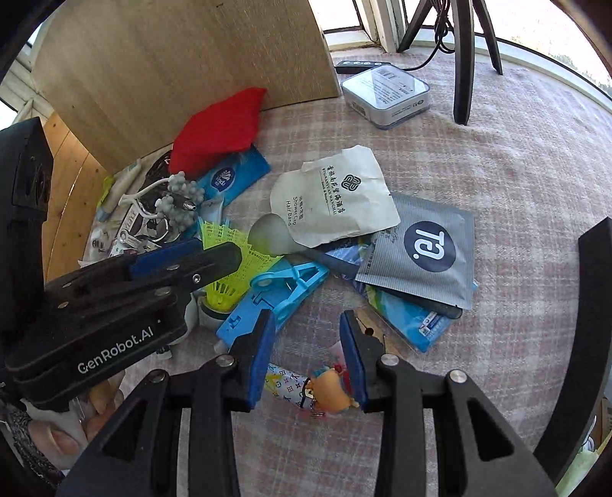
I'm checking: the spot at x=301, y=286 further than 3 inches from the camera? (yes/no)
Yes

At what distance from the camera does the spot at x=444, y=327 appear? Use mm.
120 millimeters

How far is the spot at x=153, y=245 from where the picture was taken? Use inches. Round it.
8 inches

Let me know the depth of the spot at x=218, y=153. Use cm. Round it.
20 centimeters

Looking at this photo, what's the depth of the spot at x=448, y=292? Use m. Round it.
0.12 meters

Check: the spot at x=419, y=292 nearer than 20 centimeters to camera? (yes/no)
Yes

